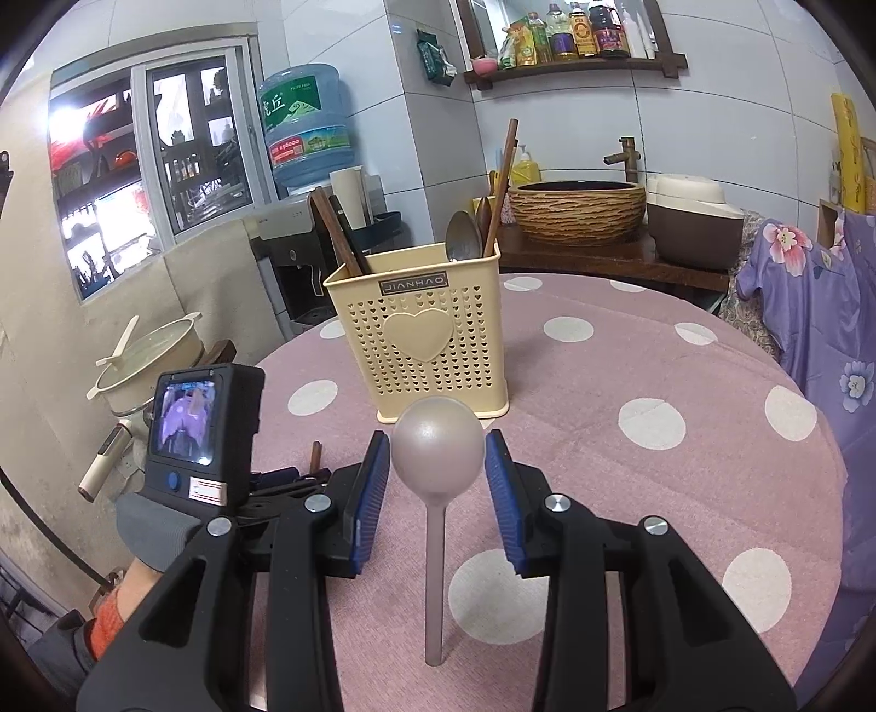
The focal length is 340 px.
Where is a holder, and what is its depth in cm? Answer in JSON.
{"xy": [421, 334], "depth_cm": 27.3}
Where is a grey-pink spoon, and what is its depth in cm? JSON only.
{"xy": [438, 454], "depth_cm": 11.8}
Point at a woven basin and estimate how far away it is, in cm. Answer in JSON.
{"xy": [575, 208], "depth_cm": 65.7}
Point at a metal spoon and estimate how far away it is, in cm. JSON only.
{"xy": [463, 235], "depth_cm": 28.0}
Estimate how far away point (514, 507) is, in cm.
7.7
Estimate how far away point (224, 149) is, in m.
0.852
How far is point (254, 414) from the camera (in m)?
0.162
